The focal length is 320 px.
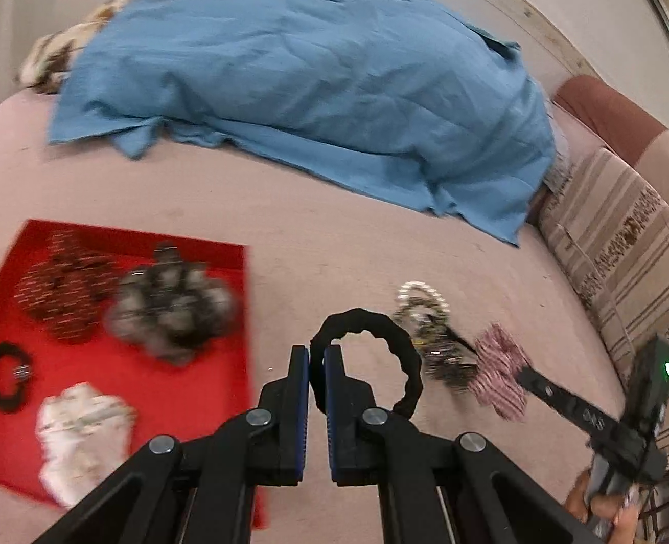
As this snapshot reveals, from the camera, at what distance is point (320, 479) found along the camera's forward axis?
0.200 metres

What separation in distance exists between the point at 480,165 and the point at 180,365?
632mm

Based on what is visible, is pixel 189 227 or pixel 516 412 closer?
pixel 516 412

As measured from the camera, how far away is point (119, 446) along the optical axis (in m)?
0.135

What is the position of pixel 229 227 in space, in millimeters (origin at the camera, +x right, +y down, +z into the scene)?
(-119, -51, 340)

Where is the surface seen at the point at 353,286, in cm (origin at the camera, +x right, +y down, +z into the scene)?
(2.1, 1.7, 35.3)

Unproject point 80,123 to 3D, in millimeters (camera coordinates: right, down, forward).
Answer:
(-383, -230, 321)

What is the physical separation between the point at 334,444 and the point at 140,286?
200mm

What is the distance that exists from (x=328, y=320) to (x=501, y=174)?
0.640 meters

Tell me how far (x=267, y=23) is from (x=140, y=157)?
32.2cm

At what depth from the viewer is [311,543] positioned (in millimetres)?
160

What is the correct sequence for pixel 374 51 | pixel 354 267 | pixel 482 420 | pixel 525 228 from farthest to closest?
pixel 525 228
pixel 374 51
pixel 354 267
pixel 482 420

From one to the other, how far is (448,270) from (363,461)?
0.416 meters

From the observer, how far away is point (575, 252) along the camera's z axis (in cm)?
61.6

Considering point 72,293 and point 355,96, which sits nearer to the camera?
point 72,293

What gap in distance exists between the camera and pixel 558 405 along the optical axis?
7.87 inches

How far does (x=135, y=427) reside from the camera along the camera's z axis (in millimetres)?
169

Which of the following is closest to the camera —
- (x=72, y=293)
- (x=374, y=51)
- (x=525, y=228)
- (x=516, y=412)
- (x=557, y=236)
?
(x=72, y=293)

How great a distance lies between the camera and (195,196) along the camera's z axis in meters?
0.354

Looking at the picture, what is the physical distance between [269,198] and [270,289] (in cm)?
15.3

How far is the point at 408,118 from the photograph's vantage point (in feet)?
1.578

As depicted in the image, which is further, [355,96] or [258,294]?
[355,96]

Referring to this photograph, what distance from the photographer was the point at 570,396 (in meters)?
0.187
